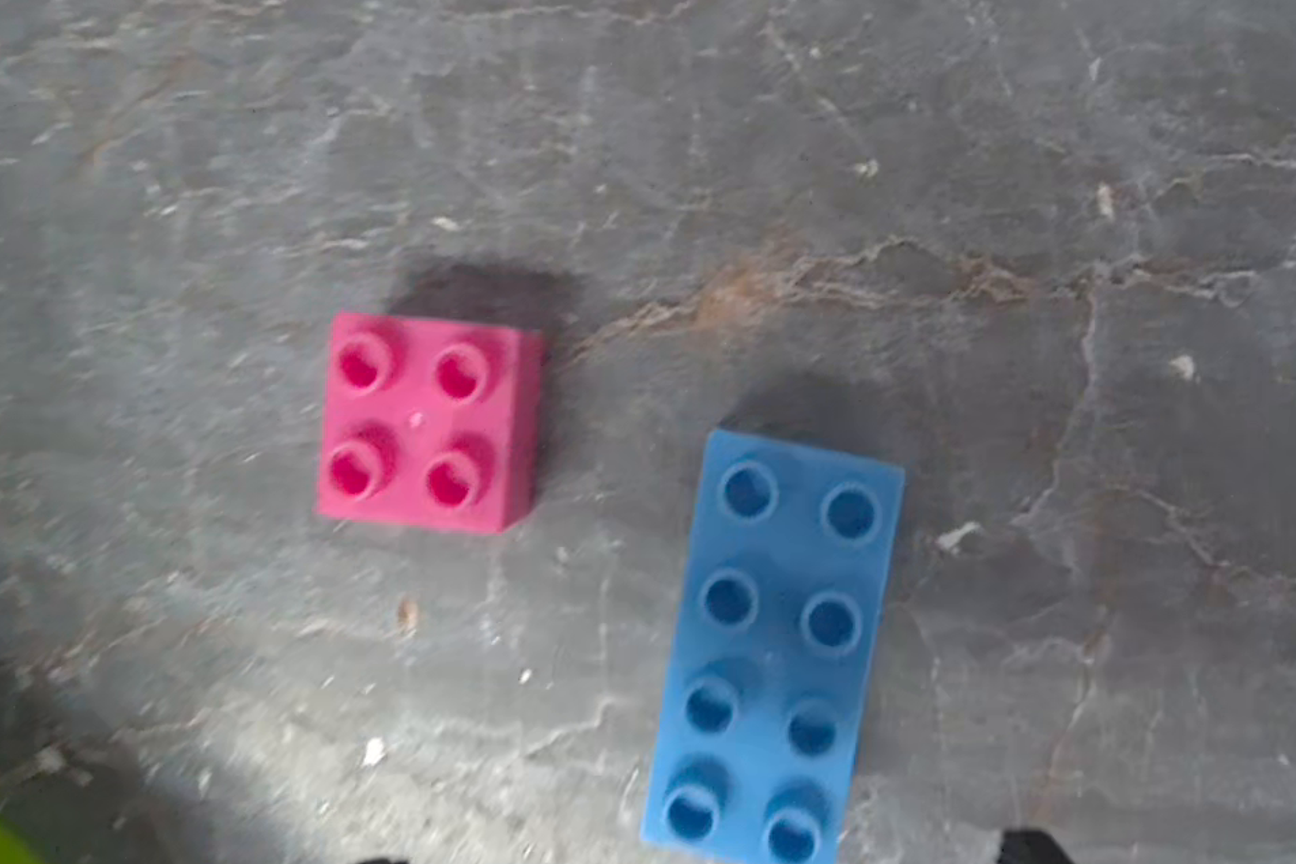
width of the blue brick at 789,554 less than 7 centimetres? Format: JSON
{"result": true}

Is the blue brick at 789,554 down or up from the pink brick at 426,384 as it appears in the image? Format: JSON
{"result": "down"}

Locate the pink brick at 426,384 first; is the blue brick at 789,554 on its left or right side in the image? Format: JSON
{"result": "right"}

